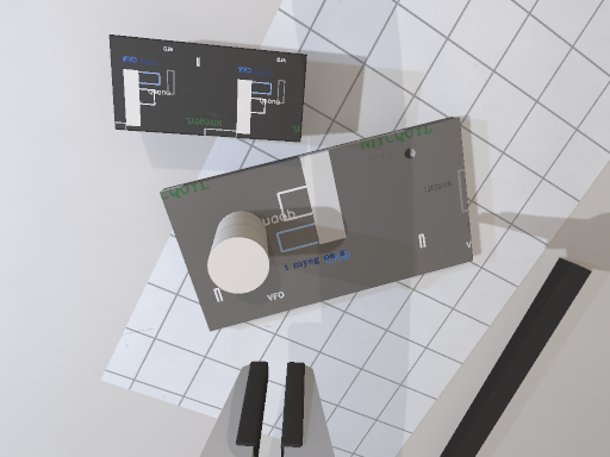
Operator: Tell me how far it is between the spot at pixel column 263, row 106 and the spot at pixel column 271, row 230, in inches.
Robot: 3.3 in
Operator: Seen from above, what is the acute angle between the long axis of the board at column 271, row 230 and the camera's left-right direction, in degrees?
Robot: 13°
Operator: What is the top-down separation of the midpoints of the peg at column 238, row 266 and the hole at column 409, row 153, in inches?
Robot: 4.9 in
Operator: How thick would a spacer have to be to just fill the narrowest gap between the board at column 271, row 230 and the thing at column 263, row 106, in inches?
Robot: 0.5 in
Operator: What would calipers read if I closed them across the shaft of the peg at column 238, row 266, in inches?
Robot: 1.3 in
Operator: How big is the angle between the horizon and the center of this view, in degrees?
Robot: 71°
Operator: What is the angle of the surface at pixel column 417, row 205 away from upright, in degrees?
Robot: 90°
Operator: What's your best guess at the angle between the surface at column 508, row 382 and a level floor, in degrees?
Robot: 0°
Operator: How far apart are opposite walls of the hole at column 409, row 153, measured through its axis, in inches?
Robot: 0.3 in
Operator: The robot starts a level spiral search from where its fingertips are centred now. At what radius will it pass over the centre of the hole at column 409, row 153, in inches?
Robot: 4.3 in
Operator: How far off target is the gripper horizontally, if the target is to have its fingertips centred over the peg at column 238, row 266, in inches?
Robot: 0.6 in
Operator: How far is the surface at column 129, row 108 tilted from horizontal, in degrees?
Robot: 0°
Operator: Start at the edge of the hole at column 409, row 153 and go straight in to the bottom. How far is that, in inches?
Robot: 0.4 in
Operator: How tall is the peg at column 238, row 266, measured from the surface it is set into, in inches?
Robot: 2.1 in
